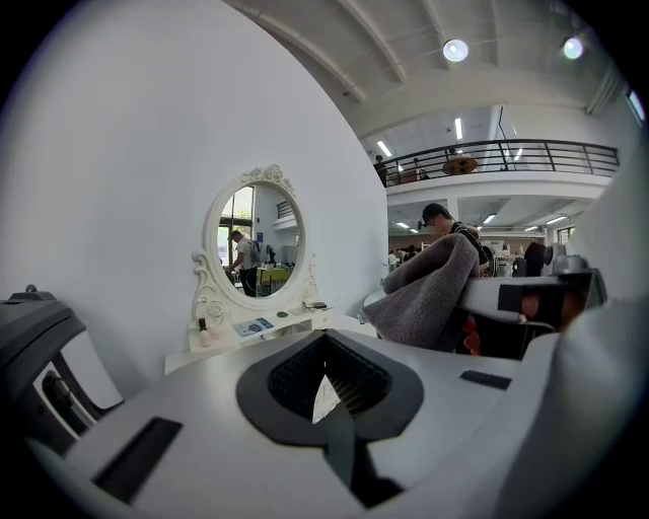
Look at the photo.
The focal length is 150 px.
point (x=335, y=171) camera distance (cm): 107.1
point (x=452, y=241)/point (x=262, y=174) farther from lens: point (x=262, y=174)
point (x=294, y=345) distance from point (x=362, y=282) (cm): 136.0
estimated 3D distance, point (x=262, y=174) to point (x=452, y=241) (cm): 75.9
